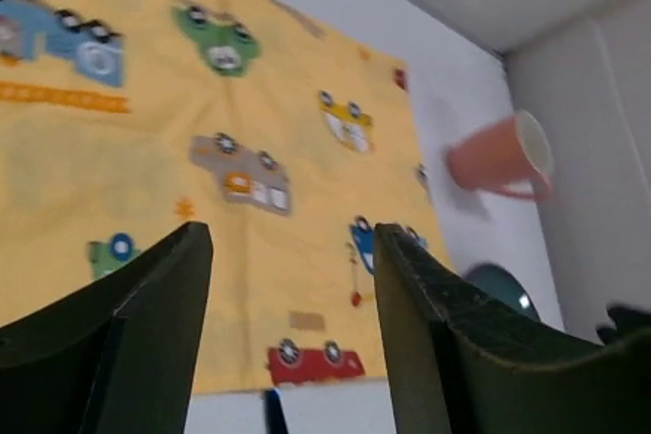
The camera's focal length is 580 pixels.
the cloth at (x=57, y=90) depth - 38.2 cm
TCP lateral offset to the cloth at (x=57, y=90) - left: 16.0 cm
